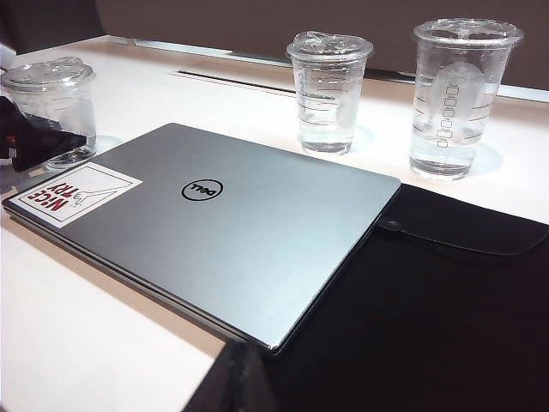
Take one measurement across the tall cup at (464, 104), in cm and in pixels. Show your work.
Real size ≈ 15.4 cm
Edge pixels: (461, 177), (468, 19)
Apparent size = √((468 − 461)² + (177 − 19)²) = 158 px
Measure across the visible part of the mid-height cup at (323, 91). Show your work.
Real size ≈ 13.0 cm
Edge pixels: (316, 151), (331, 35)
Apparent size = √((331 − 316)² + (151 − 35)²) = 117 px
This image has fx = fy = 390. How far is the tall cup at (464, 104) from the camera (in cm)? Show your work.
Depth = focal length × real size ÷ apparent size = 390 × 15.4 ÷ 158 = 38.0 cm
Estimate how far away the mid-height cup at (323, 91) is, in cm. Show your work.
Depth = focal length × real size ÷ apparent size = 390 × 13.0 ÷ 117 = 43.3 cm
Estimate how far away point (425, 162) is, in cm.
41.6
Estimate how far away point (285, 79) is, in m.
0.747
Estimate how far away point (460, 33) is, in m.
0.351
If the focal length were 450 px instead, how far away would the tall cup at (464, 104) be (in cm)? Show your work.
Depth = focal length × real size ÷ apparent size = 450 × 15.4 ÷ 158 = 43.9 cm
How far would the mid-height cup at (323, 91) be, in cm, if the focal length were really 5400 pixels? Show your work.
Depth = focal length × real size ÷ apparent size = 5400 × 13.0 ÷ 117 = 600.0 cm
